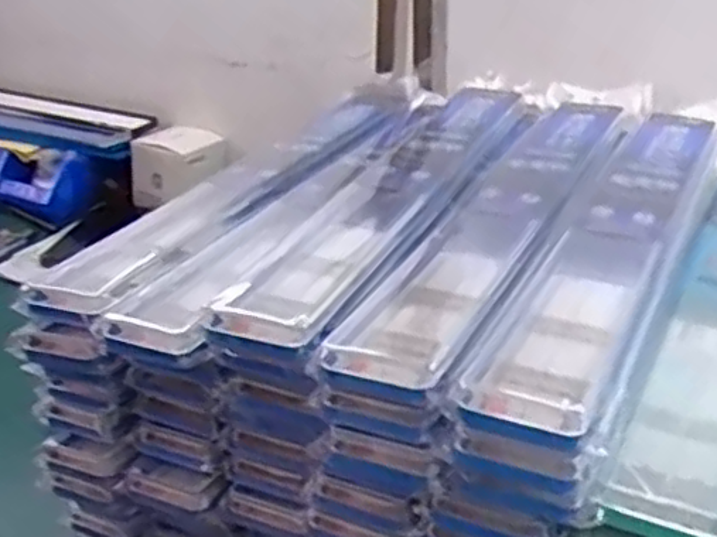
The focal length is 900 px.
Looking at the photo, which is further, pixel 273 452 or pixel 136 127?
pixel 136 127

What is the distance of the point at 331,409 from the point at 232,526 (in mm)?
161

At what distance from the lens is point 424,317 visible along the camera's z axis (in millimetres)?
465

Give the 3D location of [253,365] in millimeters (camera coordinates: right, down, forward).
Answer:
(-52, 48, 447)

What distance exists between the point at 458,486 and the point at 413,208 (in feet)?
0.671

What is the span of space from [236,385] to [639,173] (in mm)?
316

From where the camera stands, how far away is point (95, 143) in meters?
1.408

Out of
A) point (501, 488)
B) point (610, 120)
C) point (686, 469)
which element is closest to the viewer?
point (501, 488)

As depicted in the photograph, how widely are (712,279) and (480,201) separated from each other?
154 mm

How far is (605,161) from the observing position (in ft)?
2.099

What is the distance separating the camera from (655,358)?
0.516 meters

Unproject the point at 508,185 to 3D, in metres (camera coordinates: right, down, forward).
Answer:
(0.098, -0.054, 0.593)

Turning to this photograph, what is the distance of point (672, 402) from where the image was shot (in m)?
0.471

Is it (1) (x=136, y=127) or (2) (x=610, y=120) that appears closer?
(2) (x=610, y=120)

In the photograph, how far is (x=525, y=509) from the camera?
15.29 inches

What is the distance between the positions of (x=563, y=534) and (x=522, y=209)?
0.228 meters

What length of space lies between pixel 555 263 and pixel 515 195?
0.280 feet

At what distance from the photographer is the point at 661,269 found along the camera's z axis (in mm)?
490

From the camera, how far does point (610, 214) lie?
539 millimetres

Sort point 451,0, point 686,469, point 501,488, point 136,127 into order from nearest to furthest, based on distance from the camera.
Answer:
1. point 501,488
2. point 686,469
3. point 451,0
4. point 136,127

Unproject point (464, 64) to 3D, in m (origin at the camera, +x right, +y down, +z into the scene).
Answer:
(0.107, -0.206, 0.909)

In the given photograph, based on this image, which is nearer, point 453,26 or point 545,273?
point 545,273

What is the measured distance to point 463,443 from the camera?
38.6 centimetres
